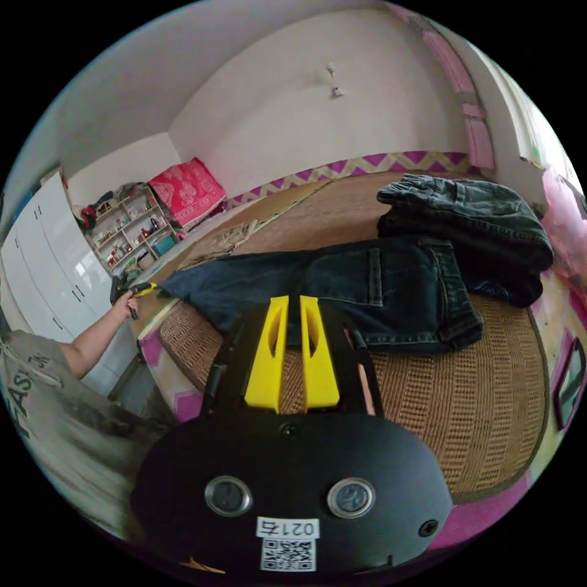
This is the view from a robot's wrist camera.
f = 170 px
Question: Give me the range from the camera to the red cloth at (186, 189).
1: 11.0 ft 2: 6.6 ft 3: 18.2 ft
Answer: 2

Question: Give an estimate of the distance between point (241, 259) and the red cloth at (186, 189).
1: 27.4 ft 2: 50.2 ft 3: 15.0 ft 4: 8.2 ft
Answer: 4

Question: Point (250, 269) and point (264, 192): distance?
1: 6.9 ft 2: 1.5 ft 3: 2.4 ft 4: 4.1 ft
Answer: 1

